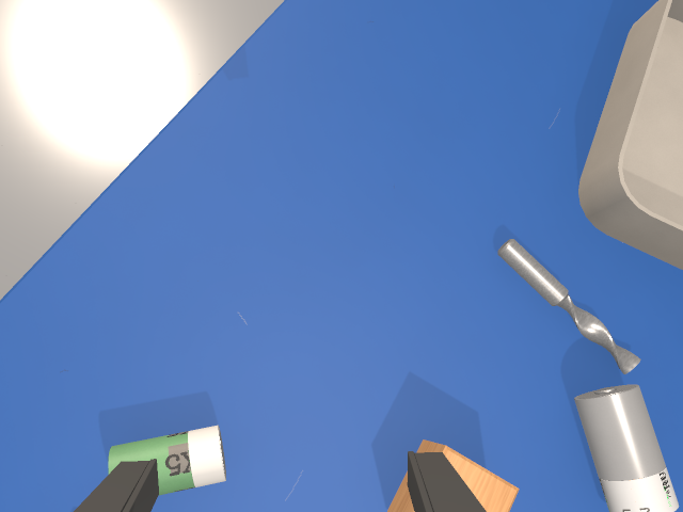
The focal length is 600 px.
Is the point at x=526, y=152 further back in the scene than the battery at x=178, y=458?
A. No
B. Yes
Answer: B
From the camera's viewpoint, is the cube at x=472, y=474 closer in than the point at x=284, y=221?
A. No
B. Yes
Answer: B
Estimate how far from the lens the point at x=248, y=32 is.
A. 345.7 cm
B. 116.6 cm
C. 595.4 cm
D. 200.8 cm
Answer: B
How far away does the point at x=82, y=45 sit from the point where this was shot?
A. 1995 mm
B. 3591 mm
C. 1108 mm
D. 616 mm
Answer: C
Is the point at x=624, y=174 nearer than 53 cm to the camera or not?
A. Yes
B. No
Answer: A
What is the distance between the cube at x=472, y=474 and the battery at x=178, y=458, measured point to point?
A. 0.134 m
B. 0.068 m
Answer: A
